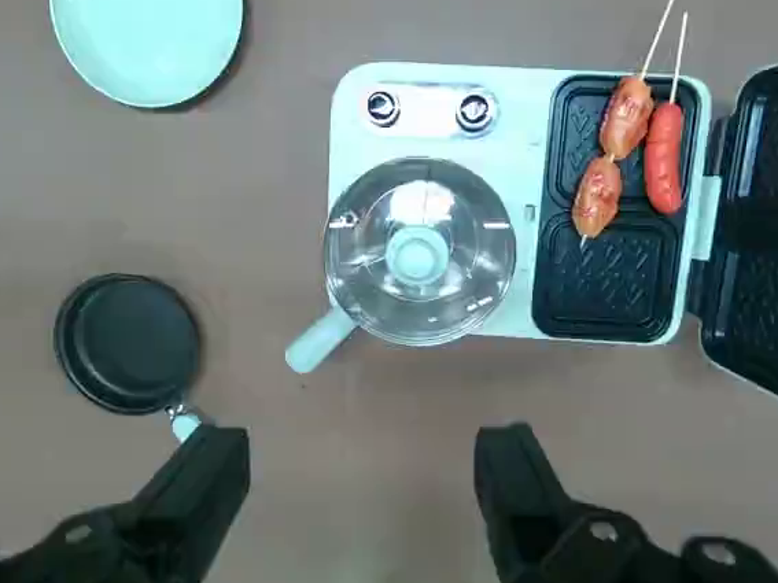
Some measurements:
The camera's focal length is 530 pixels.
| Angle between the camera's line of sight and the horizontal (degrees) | 77 |
